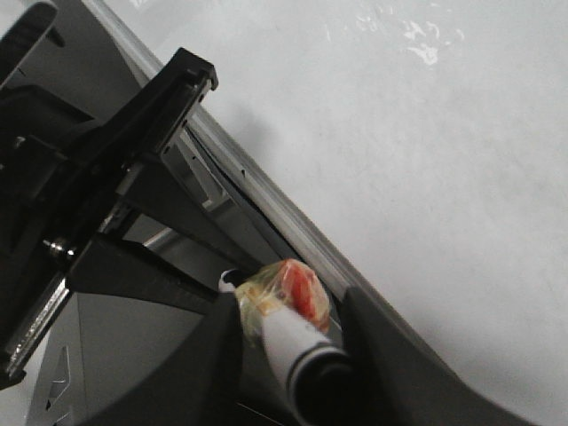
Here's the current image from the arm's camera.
Measured in 3D, the distance from pixel <552, 116> to pixel <365, 157> is 8.2 cm.
Straight-line distance, pixel <147, 52> to pixel <447, 348>: 32.5 cm.
Taking depth into account, pixel <442, 280> and pixel <488, 25> are 10.7 cm apart.
Along the camera's viewing axis, pixel <447, 348> is 19.3 cm out.
The photo places pixel <488, 25> at a depth of 17.5 cm.
The distance from the camera to pixel <191, 307> is 17.3 cm.
Of pixel <552, 116> and pixel <365, 157>, the one with the larger depth is pixel <365, 157>.
